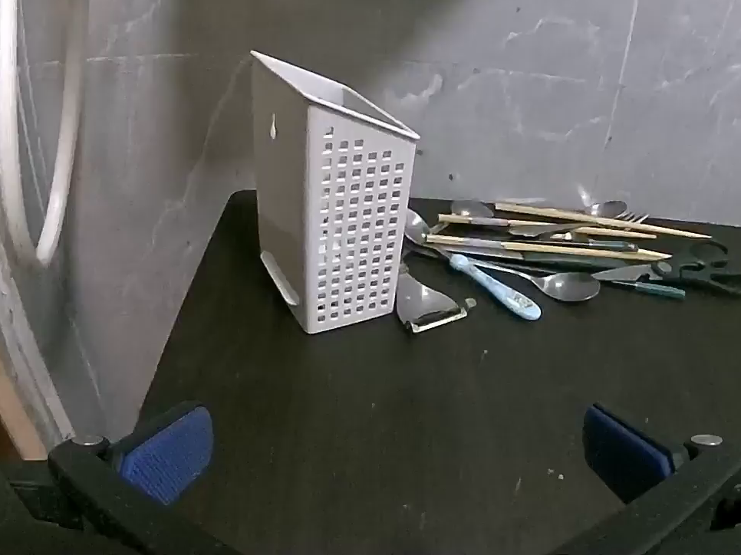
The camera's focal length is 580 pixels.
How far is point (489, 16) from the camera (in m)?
0.48
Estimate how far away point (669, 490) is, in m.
0.08
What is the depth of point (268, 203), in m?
0.41
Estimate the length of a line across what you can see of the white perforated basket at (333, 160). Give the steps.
Physical size: about 18.6 cm
Edges: (335, 81), (338, 326)
Size in the image = sqrt((338 - 335)^2 + (326 - 81)^2) = 245 px
